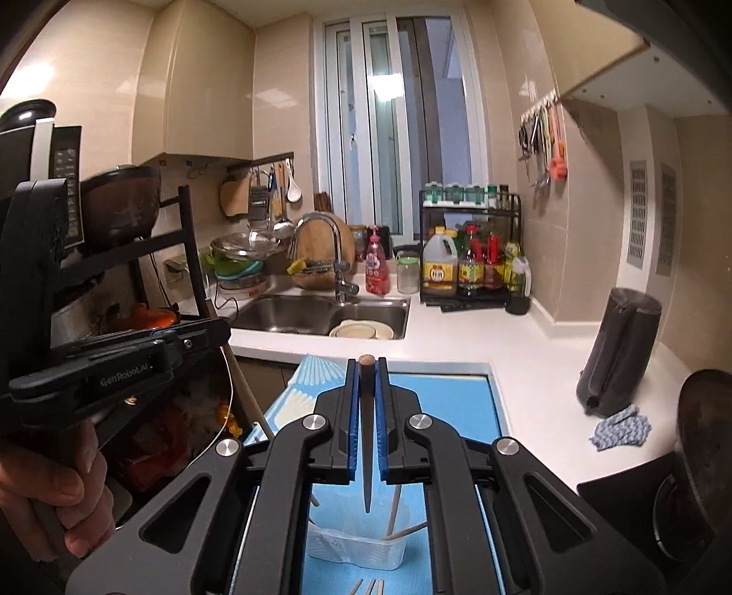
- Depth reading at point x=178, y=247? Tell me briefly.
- 976 mm or so.
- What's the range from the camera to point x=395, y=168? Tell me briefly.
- Roughly 1186 mm from the viewpoint.
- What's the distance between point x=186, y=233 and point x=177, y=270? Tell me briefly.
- Around 421 mm.
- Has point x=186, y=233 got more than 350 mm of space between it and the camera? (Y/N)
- Y
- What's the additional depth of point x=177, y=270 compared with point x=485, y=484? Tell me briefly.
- Looks like 907 mm.
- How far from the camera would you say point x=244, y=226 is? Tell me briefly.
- 1300 mm or so.
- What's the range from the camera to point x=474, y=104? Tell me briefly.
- The camera is 960 mm from point x=474, y=104.
